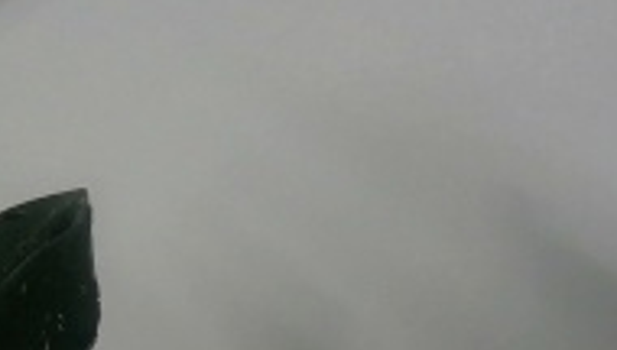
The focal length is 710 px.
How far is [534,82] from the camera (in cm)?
19.8

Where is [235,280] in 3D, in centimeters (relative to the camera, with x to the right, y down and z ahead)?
(-1.9, 2.7, 18.2)

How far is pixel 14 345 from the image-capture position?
7.2 cm

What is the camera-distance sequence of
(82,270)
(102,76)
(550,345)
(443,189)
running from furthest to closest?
1. (102,76)
2. (443,189)
3. (550,345)
4. (82,270)

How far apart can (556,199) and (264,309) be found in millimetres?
78

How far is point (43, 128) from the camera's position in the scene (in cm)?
22.4

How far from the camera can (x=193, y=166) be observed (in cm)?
20.5

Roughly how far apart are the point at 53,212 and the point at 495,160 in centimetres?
12.9

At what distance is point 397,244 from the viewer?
0.179 m

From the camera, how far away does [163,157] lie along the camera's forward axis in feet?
0.684

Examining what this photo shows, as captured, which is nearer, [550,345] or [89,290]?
[89,290]

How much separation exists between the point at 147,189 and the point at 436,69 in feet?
0.297

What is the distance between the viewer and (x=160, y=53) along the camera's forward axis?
0.232 metres

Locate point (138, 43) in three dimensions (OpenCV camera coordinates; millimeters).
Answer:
(-57, -44, 237)

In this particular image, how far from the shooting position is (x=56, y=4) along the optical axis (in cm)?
25.6

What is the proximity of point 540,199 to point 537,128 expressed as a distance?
0.072ft

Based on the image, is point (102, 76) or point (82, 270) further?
point (102, 76)

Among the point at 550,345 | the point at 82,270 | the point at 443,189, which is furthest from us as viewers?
the point at 443,189

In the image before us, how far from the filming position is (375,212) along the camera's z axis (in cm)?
18.5

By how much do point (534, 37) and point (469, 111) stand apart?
32 millimetres

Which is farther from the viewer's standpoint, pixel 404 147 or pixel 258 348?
pixel 404 147

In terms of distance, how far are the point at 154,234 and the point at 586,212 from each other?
0.113m

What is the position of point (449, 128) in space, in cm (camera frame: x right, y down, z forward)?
(3.9, -1.3, 19.5)
